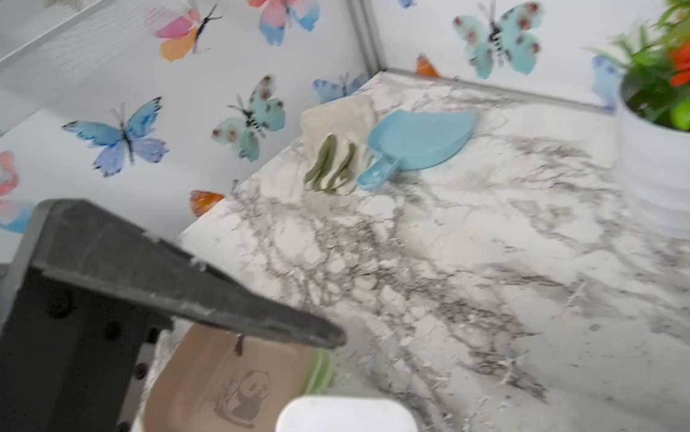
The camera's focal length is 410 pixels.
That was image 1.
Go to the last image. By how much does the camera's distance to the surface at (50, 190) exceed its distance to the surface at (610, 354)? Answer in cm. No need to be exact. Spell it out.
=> Twenty-seven centimetres.
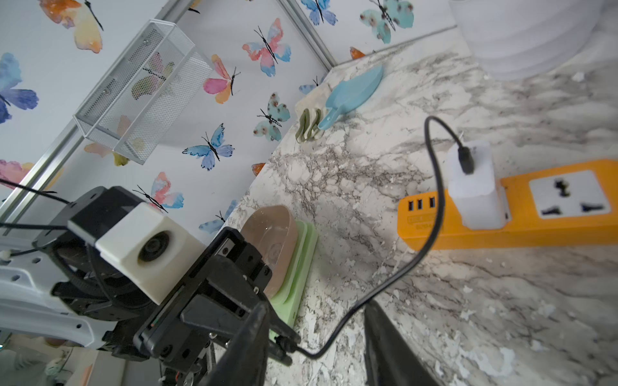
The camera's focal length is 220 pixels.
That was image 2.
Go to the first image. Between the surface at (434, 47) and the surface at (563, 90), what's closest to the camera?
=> The surface at (563, 90).
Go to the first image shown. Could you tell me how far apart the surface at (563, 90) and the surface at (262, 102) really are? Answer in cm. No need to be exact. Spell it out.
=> Forty-seven centimetres.
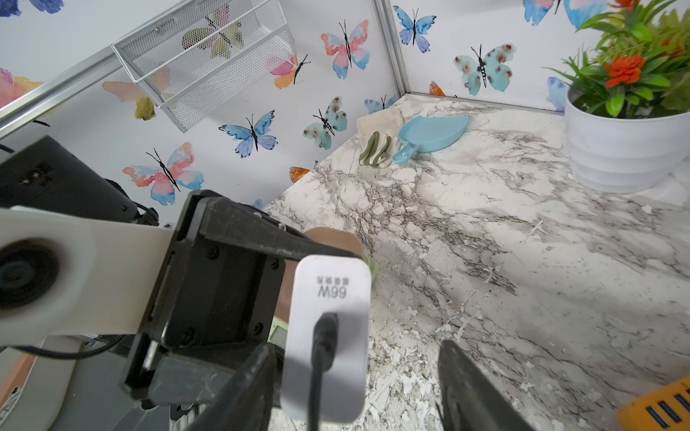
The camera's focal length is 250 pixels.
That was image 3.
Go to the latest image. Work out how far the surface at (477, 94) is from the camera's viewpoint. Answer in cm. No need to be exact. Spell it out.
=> Sixty-one centimetres.
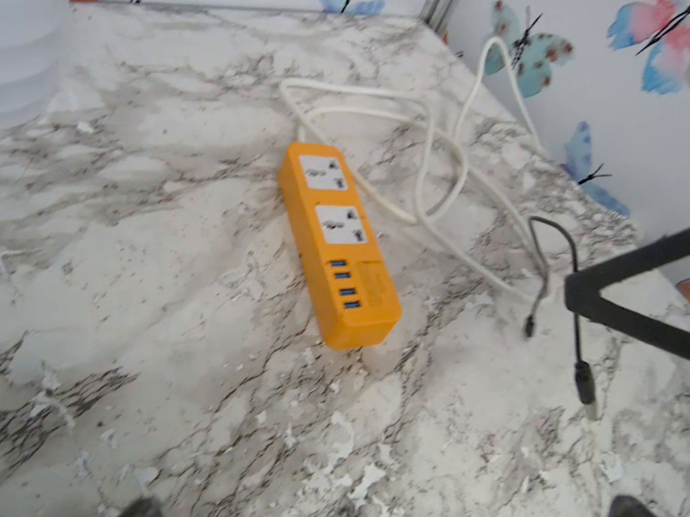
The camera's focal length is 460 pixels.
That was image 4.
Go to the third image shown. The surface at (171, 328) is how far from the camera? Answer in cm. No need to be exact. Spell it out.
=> Eleven centimetres.
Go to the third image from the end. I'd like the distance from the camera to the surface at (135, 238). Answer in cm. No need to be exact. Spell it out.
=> Ten centimetres.
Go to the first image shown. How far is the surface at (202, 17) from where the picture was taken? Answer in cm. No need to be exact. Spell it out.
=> Sixty-five centimetres.
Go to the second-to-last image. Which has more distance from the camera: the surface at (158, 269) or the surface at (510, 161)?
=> The surface at (510, 161).
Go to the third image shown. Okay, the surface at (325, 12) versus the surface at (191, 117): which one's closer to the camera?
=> The surface at (191, 117).
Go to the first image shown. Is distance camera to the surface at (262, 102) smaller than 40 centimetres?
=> Nope.
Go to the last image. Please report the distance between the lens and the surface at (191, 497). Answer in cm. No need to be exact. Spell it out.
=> Twenty-four centimetres.
